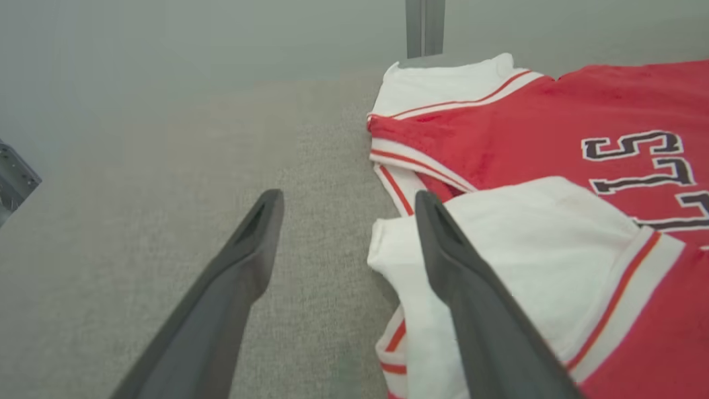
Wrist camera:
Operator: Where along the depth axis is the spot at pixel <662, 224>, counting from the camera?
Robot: 18.4 centimeters
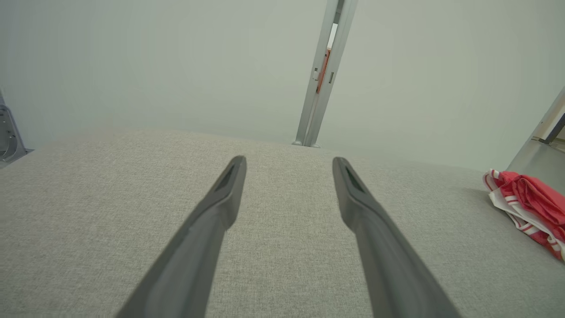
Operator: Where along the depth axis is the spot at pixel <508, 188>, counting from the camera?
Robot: 38.3 centimeters
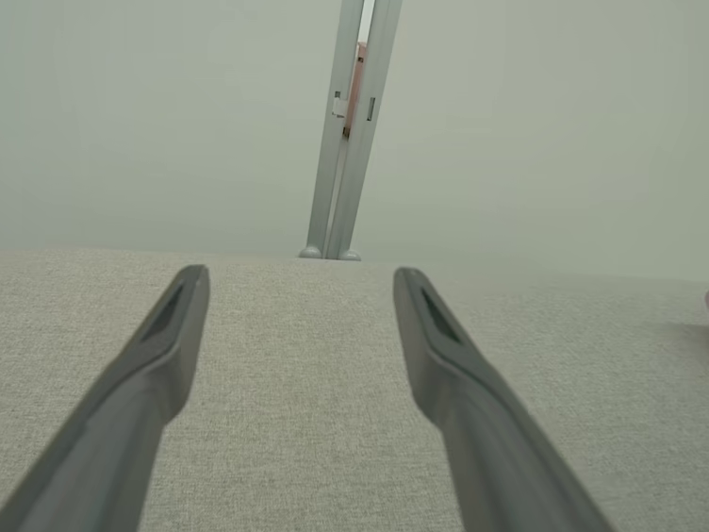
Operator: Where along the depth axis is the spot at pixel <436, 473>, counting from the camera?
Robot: 26.7 centimeters
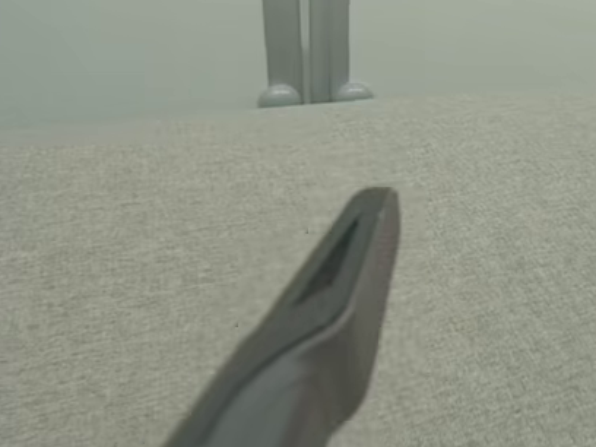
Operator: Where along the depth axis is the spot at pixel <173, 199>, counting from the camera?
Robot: 33.5 centimeters
